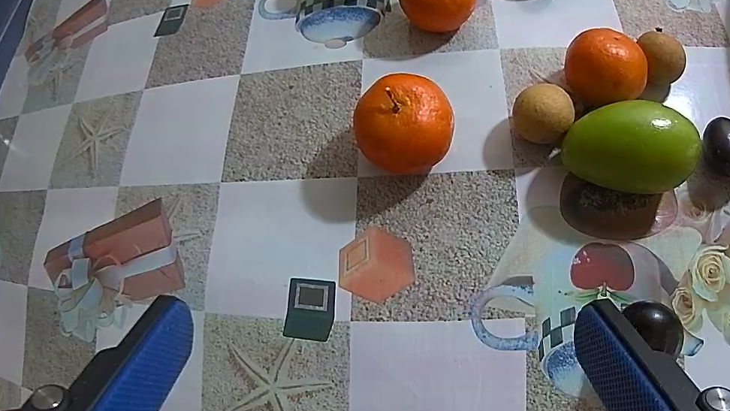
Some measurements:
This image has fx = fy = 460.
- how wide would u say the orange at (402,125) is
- approx. 3.9 centimeters
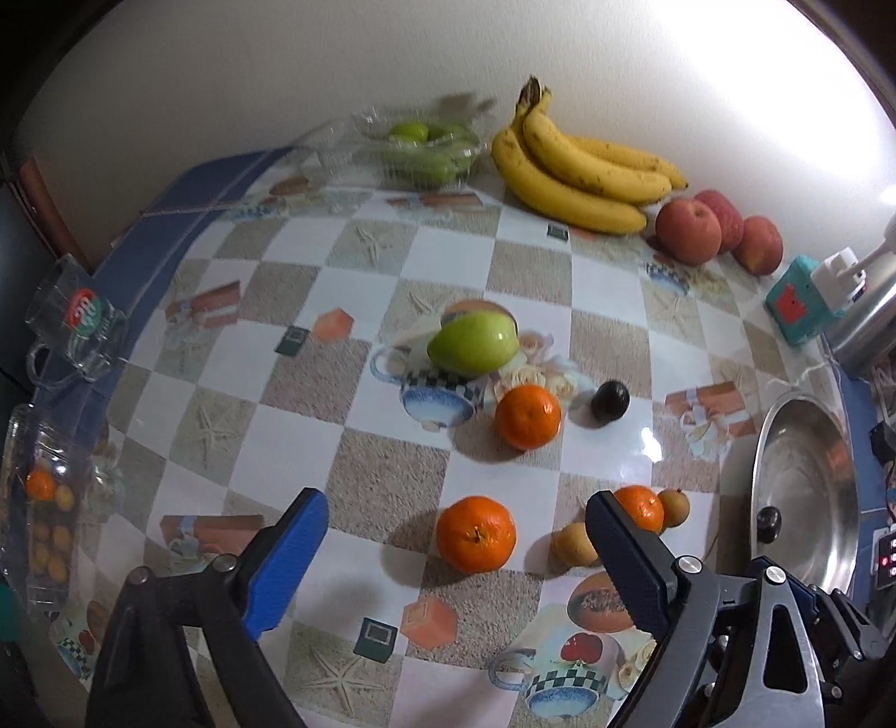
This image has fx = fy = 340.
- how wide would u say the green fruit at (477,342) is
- approx. 3.7 centimeters
